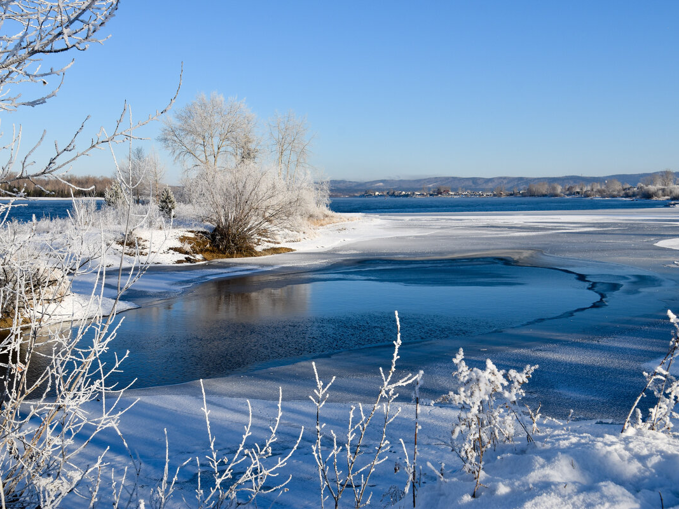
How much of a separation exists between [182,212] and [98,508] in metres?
28.2

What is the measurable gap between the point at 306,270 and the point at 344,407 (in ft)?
38.1

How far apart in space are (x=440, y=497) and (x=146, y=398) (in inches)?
156

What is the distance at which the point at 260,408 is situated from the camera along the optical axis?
560 cm

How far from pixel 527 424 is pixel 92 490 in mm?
3415

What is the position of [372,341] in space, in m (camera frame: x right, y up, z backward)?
(0.53, -1.39, -8.73)

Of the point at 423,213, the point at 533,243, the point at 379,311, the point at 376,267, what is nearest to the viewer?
the point at 379,311

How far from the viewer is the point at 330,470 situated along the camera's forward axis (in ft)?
13.8

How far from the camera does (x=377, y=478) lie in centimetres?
395

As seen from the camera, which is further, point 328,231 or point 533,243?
point 328,231

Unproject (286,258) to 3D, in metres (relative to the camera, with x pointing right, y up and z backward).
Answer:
(-2.02, -0.15, -20.76)

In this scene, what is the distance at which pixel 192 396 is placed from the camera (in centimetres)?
603

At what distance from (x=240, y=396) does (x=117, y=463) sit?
6.58 ft

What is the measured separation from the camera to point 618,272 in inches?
609

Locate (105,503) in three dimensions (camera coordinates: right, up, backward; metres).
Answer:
(-1.56, -1.66, -3.63)

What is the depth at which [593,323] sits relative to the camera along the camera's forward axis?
9.63 meters

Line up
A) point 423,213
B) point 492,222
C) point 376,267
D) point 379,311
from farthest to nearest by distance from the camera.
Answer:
1. point 423,213
2. point 492,222
3. point 376,267
4. point 379,311

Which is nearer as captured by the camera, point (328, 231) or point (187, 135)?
point (328, 231)

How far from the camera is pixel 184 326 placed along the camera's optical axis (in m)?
9.82

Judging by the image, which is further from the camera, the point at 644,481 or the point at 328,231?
the point at 328,231

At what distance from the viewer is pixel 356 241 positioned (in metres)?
27.7

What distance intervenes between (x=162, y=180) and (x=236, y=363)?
46.2 meters

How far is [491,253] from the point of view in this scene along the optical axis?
826 inches
